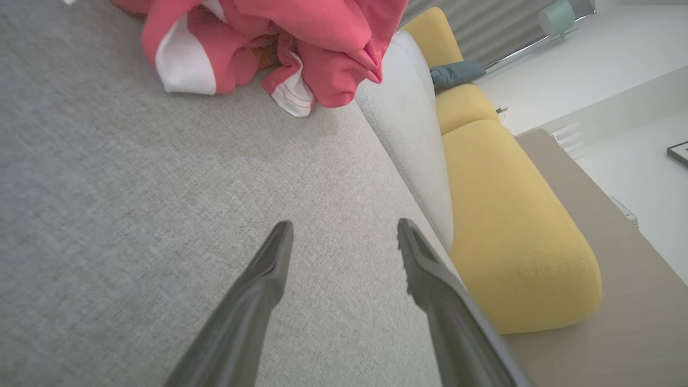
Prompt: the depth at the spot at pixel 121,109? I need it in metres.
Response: Approx. 0.122 metres.

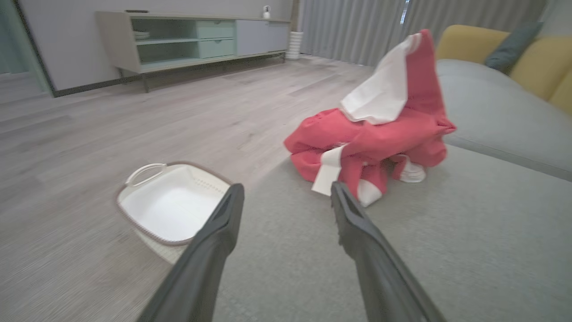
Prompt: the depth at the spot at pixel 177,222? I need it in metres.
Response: Approx. 0.576 metres.

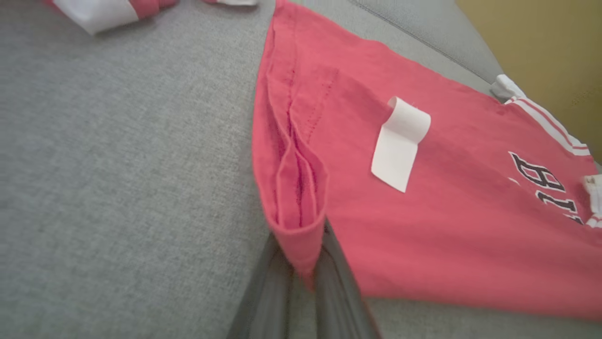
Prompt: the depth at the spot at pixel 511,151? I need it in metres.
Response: Approx. 0.203 metres.

